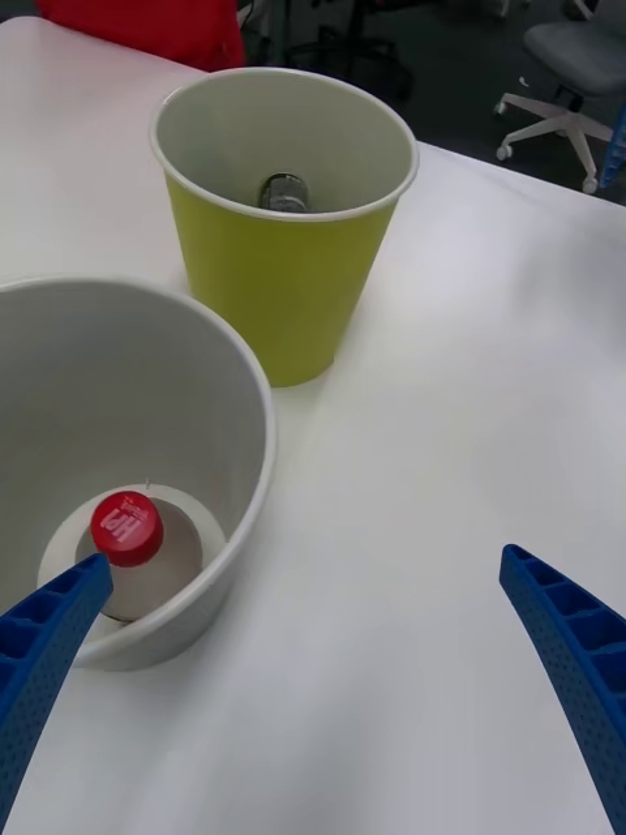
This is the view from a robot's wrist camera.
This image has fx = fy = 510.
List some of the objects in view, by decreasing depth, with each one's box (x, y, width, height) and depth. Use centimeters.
- gray office chair: [496, 0, 130, 193]; 201.6 cm
- red chair: [38, 0, 206, 72]; 88.3 cm
- dark metal can: [258, 174, 51, 40]; 47.0 cm
- yellow-green bucket: [151, 68, 268, 318]; 39.6 cm
- bottle with red cap: [90, 491, 112, 130]; 36.9 cm
- white bucket: [0, 278, 275, 391]; 35.2 cm

